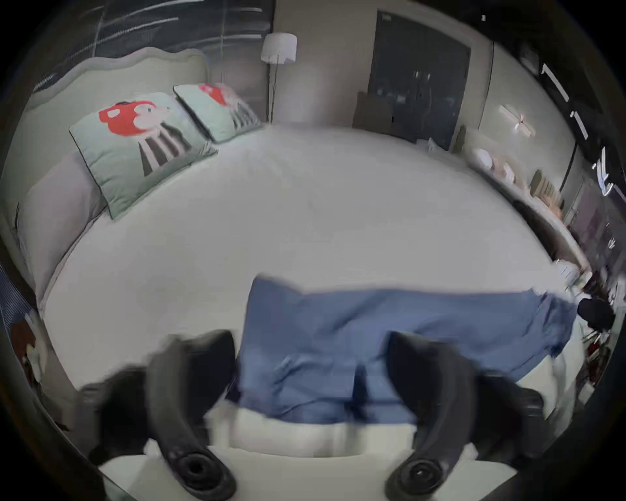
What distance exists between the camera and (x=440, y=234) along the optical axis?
1.101 ft

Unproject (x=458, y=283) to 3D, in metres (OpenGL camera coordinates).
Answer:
(0.240, -0.055, -0.243)

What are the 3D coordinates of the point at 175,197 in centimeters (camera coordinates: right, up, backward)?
(-30.4, 11.6, -32.6)

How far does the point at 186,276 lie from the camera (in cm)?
20.4

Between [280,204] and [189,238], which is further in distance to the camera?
[280,204]

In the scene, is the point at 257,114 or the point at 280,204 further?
the point at 257,114

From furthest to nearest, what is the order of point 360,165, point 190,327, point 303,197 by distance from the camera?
point 360,165 → point 303,197 → point 190,327

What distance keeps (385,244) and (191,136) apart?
23.55 inches

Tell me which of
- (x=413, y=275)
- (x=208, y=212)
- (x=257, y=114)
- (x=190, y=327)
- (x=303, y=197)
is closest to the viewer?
(x=190, y=327)

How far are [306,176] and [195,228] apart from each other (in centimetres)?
28.7

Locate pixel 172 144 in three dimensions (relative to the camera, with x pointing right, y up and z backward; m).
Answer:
(-0.385, 0.287, -0.355)

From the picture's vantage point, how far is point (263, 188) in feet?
1.229

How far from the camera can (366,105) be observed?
1.406m

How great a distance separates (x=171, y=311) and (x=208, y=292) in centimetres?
5.3

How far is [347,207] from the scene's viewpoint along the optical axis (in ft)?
1.148

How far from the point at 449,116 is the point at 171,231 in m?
3.346

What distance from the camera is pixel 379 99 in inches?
74.32

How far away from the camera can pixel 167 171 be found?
0.359 meters

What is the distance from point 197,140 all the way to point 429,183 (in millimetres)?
795

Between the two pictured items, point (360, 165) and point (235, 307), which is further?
point (360, 165)

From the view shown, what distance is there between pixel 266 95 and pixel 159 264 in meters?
2.589

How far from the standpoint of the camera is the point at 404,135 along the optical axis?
2.188 metres

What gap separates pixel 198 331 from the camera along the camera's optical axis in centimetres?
15.9
